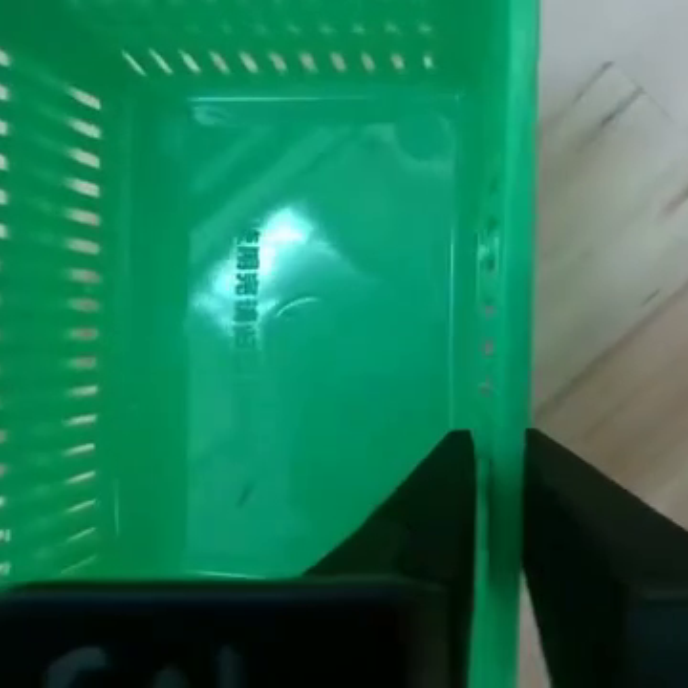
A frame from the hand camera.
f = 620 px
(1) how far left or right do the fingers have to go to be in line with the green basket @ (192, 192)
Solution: Should be 0.077 m to the left.
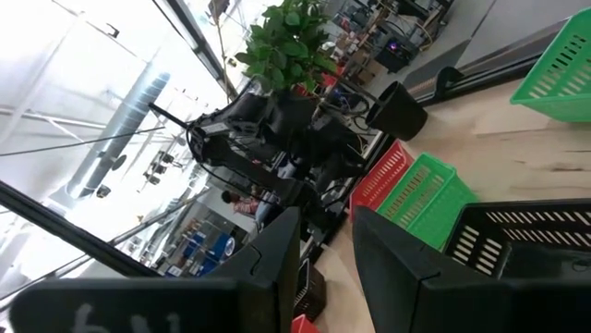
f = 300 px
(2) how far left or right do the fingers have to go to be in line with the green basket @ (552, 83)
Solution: Should be 0.260 m to the right.
